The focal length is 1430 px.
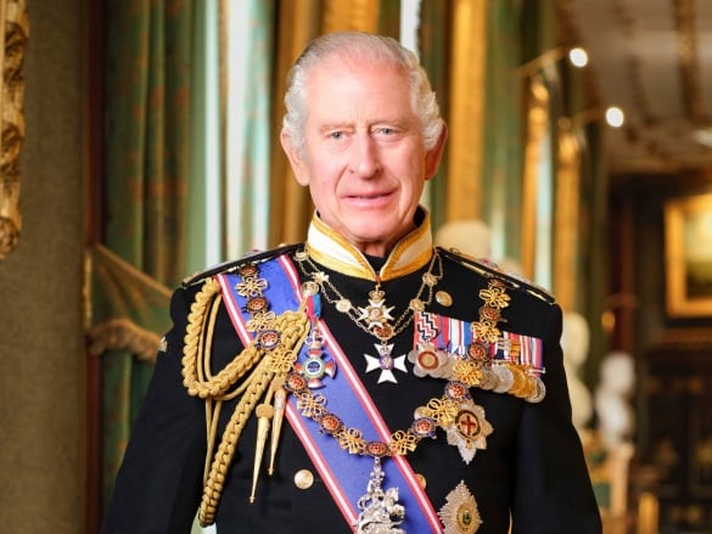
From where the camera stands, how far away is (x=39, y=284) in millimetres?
4194

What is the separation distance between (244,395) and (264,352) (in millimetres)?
93

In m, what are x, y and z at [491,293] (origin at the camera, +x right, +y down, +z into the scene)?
(0.25, 0.05, 2.68)

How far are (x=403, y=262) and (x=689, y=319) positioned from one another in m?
18.2

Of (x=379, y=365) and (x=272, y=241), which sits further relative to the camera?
(x=272, y=241)

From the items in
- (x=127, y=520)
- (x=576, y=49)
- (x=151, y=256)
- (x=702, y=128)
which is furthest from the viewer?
(x=702, y=128)

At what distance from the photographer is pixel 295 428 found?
8.08 feet

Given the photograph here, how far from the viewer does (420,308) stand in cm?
261

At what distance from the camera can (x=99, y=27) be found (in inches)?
181

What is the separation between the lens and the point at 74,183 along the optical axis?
4.45 meters

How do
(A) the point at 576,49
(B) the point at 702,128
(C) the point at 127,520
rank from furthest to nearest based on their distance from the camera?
(B) the point at 702,128 → (A) the point at 576,49 → (C) the point at 127,520

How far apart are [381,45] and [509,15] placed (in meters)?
8.63

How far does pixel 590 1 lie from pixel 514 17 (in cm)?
183

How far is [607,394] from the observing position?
14.1 meters

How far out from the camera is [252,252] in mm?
2755

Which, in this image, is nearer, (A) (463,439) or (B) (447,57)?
(A) (463,439)

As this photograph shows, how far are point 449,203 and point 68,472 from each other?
4.29m

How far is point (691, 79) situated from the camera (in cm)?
1522

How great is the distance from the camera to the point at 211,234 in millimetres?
5009

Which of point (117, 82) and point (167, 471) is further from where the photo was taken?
point (117, 82)

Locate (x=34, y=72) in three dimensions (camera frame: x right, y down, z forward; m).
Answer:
(-0.94, -0.57, 4.18)

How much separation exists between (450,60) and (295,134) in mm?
6236

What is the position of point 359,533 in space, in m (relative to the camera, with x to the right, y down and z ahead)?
(0.01, 0.45, 2.38)
